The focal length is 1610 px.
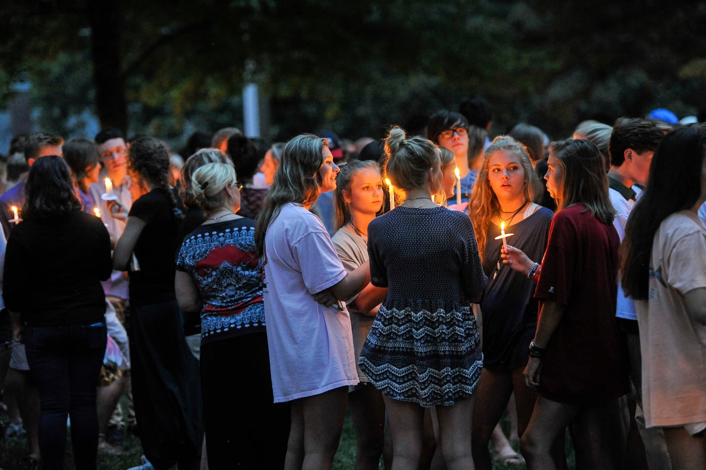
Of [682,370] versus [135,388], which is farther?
[135,388]

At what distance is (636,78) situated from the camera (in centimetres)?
4478

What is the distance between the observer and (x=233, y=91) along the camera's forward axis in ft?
90.6

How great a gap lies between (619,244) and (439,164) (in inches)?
42.8

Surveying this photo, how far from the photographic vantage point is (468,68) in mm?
27000

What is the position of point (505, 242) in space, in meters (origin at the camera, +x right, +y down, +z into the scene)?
(0.82, 0.04, 8.67)

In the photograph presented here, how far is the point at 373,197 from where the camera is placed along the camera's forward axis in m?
9.20

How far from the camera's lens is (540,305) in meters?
8.52

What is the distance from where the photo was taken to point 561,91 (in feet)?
141

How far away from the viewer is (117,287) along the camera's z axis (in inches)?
541

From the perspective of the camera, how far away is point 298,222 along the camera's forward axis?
837 centimetres

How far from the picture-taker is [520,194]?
375 inches

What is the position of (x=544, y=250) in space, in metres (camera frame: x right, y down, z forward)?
(1.10, 0.09, 9.26)

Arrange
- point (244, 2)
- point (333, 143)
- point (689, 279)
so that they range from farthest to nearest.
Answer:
point (244, 2) > point (333, 143) > point (689, 279)

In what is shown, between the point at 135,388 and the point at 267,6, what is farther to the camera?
the point at 267,6

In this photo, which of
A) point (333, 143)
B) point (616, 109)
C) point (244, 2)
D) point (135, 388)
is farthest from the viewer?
point (616, 109)

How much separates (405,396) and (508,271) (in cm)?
161

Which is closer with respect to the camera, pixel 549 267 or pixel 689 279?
pixel 689 279

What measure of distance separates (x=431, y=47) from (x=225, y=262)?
58.5 feet

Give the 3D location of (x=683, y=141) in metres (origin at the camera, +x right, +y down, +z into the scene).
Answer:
(1.46, -0.41, 7.11)

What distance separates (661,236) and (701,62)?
1863 centimetres

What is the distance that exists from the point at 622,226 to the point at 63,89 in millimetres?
50188

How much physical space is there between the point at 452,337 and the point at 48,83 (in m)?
47.4
